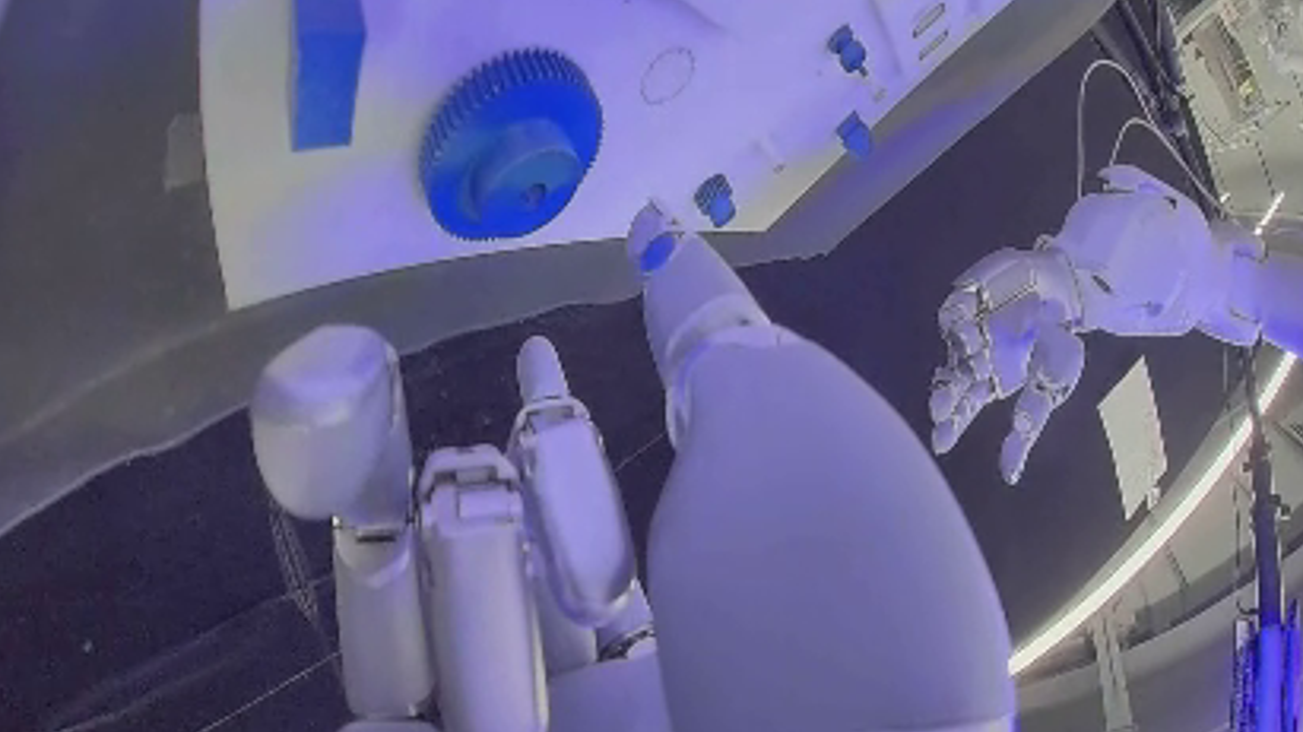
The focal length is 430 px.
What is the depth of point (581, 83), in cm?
11.5
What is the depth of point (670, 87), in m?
0.151
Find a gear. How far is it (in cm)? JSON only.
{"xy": [508, 141], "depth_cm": 10.4}
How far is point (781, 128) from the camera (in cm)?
23.3
